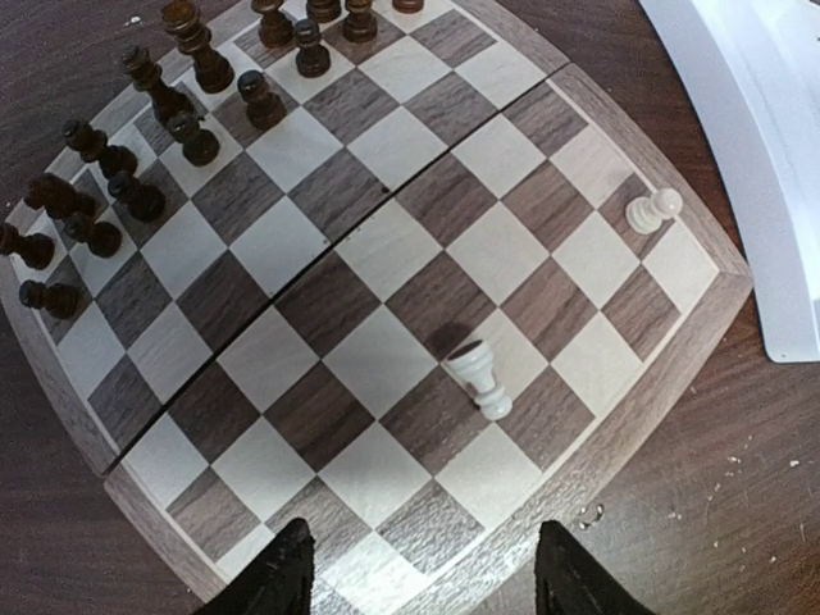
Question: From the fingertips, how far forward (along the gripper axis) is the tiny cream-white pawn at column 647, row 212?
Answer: That'd be 9.9 centimeters.

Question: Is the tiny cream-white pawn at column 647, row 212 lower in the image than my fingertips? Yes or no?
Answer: No.

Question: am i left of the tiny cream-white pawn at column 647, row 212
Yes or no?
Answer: yes

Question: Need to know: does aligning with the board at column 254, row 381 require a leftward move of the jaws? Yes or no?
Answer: yes

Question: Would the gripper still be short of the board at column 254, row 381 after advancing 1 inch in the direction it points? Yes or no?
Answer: yes

